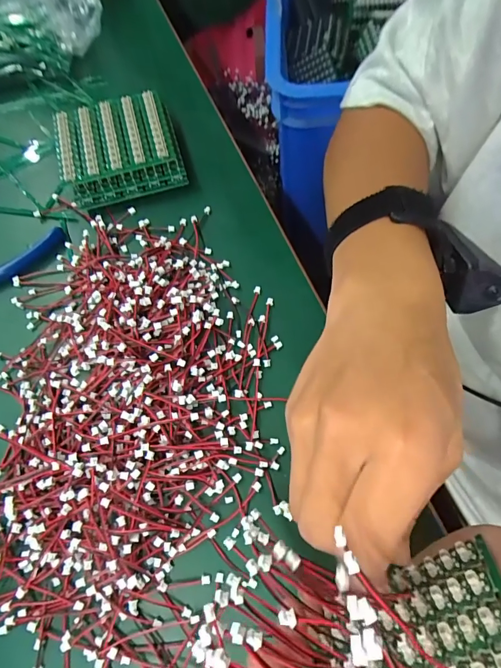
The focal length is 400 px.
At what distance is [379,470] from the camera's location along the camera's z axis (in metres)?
0.137

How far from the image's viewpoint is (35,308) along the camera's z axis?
29.2 centimetres

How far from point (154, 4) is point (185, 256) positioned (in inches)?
11.64

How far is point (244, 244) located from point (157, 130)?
0.372ft

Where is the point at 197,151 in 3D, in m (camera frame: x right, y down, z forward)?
(-0.045, -0.154, 0.340)

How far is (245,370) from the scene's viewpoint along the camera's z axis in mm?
266

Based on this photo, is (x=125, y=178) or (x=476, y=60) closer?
(x=476, y=60)

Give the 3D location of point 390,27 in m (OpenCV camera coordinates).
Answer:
(0.098, -0.213, 0.280)

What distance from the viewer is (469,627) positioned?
0.135 m

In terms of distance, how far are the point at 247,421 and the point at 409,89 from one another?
23.9cm

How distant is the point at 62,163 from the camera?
309mm

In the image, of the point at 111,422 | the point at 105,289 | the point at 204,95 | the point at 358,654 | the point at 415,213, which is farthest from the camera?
the point at 204,95

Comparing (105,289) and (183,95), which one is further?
(183,95)

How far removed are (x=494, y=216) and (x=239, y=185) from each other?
18.8cm

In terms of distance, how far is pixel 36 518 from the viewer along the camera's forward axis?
230 millimetres

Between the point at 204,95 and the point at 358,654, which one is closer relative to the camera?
the point at 358,654

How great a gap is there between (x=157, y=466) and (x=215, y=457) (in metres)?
0.034

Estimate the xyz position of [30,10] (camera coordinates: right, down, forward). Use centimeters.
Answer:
(-19.9, -29.2, 36.5)

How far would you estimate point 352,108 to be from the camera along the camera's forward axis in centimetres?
28.7

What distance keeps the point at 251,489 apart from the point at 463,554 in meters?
0.112

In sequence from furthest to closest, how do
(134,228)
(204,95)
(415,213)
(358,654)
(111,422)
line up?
(204,95)
(134,228)
(111,422)
(415,213)
(358,654)

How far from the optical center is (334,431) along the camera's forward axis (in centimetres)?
14.5

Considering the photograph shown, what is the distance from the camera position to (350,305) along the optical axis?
0.191 meters
